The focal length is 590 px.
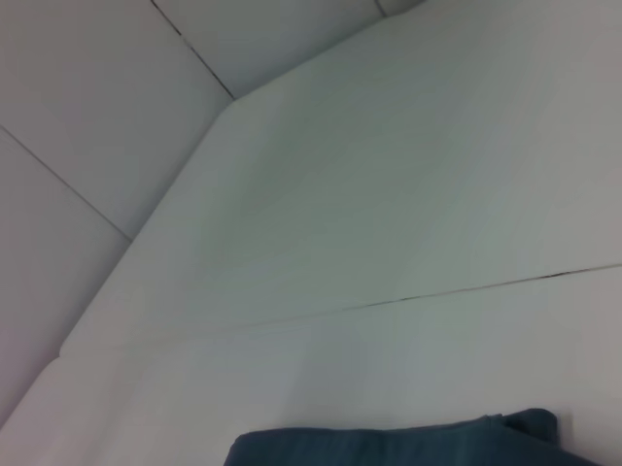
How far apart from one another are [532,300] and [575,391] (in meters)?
0.07

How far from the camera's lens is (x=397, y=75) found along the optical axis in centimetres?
74.9

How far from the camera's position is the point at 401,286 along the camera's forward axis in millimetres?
457

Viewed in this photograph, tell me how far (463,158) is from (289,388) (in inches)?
9.88

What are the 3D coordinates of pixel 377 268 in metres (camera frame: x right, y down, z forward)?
(0.051, 0.028, 0.493)

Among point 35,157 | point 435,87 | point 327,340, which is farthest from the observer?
point 35,157

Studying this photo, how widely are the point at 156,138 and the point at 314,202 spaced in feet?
1.67

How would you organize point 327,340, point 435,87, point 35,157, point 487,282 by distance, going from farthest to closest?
point 35,157 → point 435,87 → point 327,340 → point 487,282

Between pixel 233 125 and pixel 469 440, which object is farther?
pixel 233 125

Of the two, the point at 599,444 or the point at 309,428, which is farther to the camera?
the point at 309,428

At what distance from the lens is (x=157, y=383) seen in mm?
593

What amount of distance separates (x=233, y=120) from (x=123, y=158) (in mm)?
206

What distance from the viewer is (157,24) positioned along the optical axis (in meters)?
1.07

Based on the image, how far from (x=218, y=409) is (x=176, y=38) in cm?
81.2

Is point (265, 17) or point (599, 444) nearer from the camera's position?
point (599, 444)

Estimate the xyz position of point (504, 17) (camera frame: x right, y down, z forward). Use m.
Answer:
(0.212, -0.245, 0.669)

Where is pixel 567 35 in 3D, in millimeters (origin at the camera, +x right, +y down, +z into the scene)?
(236, -189, 562)

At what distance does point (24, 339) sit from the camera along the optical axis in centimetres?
83.7

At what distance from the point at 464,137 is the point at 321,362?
0.825ft

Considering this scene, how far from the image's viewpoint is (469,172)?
0.51 meters

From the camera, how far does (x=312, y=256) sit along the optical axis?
1.874 feet

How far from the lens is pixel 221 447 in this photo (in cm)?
46.1

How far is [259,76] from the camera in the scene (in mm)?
1115
